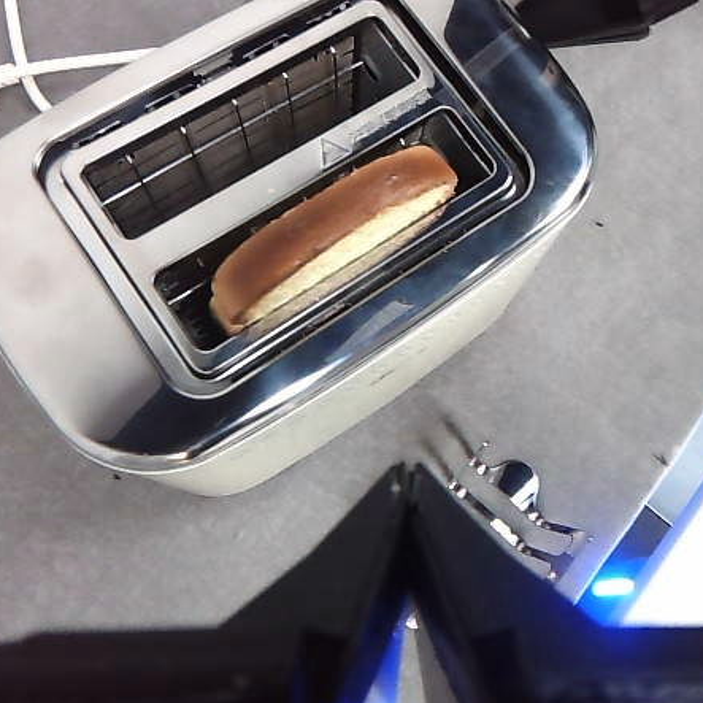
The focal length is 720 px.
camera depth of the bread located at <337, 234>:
10 in.
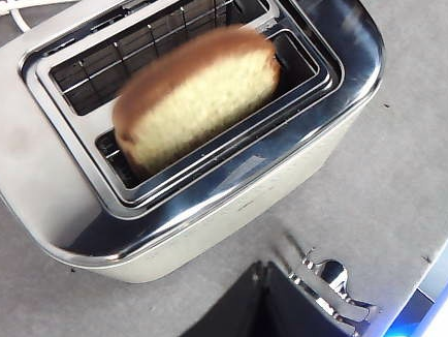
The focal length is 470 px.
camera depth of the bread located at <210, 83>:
10 in.
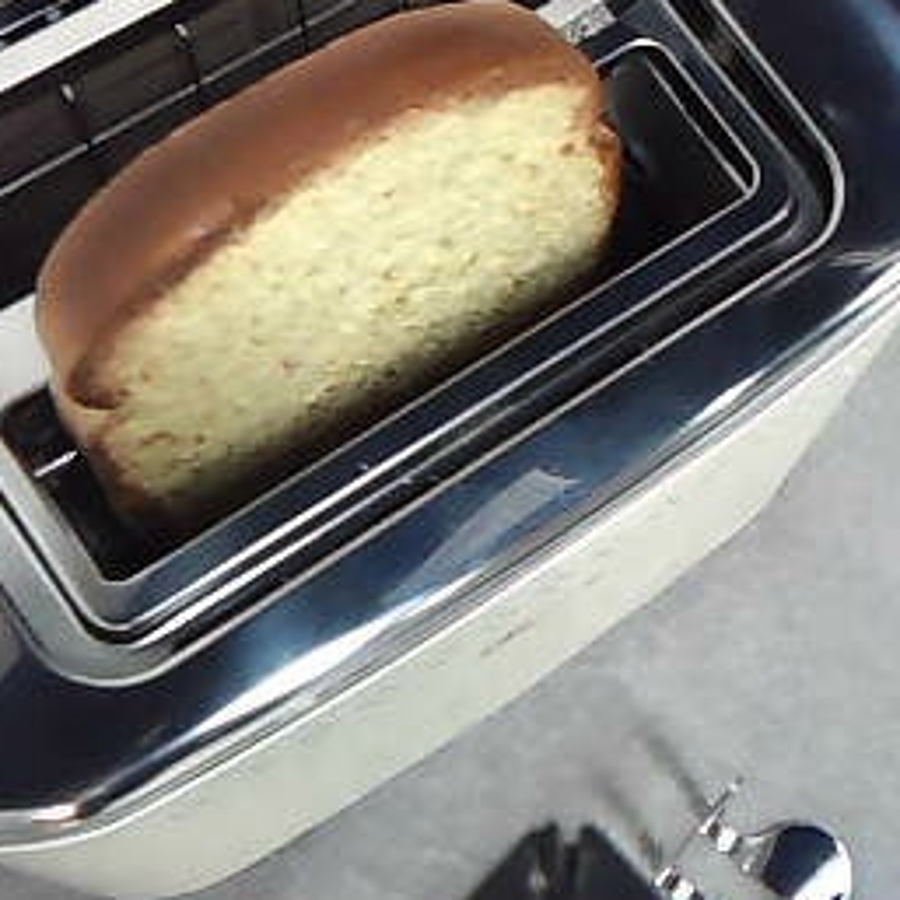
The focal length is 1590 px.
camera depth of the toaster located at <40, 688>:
10 in.
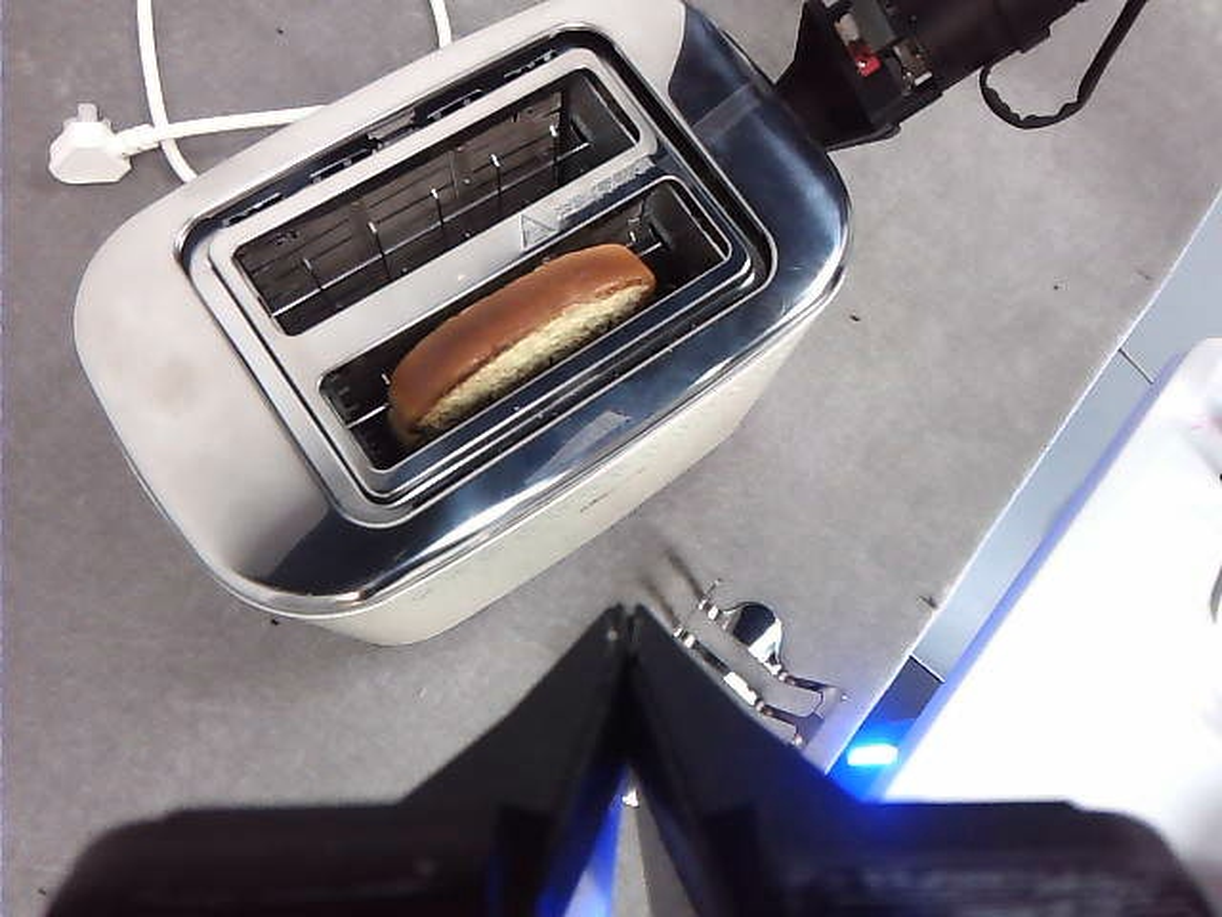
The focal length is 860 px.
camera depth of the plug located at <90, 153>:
18 in.
